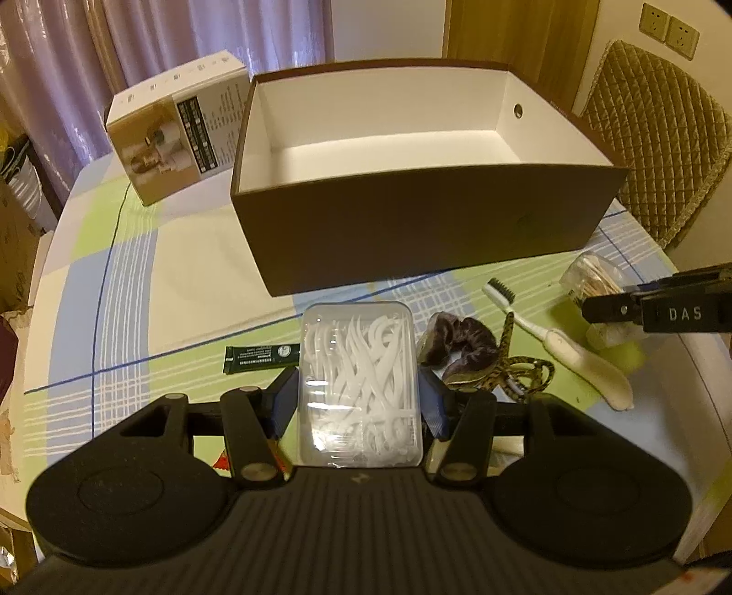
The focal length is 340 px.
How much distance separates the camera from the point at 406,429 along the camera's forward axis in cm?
13.5

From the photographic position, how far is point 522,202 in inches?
9.68

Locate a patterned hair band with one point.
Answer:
(522, 371)

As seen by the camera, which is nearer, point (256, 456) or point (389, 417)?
point (256, 456)

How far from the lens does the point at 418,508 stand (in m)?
0.050

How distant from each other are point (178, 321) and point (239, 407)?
23.6 cm

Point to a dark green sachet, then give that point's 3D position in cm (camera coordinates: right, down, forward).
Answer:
[261,357], at (-7.7, 5.1, 25.6)

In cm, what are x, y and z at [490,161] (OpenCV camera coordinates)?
(17.3, -17.2, 40.7)

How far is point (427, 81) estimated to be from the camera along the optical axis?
0.375 metres

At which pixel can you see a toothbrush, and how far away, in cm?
[549,337], 25.4 cm

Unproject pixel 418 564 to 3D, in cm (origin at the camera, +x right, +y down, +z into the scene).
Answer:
(0.9, 4.0, 3.8)

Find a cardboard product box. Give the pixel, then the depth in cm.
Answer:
(176,128), 32.6 cm

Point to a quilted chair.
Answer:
(654, 151)

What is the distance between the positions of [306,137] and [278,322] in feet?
0.883

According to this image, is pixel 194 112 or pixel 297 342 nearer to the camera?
pixel 297 342

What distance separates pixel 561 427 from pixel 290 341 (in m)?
0.226

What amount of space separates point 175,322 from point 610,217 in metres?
0.523

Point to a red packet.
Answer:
(224, 462)

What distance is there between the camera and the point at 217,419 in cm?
8.9

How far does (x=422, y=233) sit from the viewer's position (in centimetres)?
26.0

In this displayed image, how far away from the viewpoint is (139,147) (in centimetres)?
31.3

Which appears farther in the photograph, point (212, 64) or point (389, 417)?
point (212, 64)

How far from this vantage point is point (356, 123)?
1.369 ft
